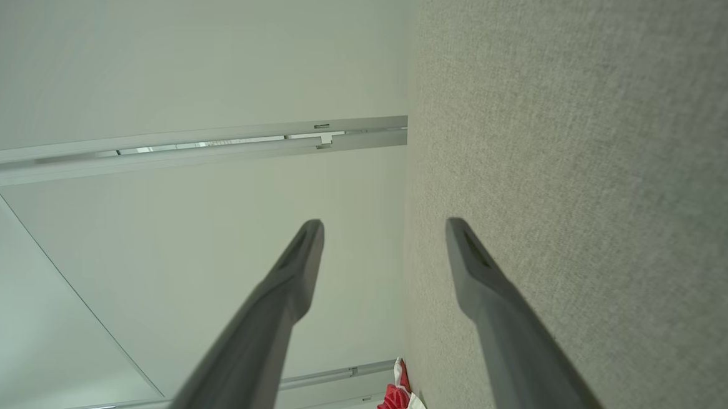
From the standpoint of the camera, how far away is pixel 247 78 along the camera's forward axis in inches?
24.15

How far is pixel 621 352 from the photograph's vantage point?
11.7cm

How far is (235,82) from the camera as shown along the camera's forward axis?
615 mm

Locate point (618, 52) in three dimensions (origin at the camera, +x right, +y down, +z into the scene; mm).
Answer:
(91, -54, 103)

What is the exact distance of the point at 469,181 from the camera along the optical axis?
0.716 feet

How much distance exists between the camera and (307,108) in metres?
0.660

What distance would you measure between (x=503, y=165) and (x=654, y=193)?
0.083 meters

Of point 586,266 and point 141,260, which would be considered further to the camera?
point 141,260

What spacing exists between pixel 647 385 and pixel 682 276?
0.157ft

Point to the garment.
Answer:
(400,408)

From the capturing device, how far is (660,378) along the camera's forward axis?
0.336 ft

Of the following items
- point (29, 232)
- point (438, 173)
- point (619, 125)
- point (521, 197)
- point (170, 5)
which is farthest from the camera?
point (29, 232)

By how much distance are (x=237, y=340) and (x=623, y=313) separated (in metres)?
0.138

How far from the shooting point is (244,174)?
2.335 feet

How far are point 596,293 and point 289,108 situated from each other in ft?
2.090

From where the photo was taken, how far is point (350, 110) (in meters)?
0.677

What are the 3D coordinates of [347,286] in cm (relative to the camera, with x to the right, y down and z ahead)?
(-5.0, 24.7, 92.3)

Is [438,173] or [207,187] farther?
[207,187]
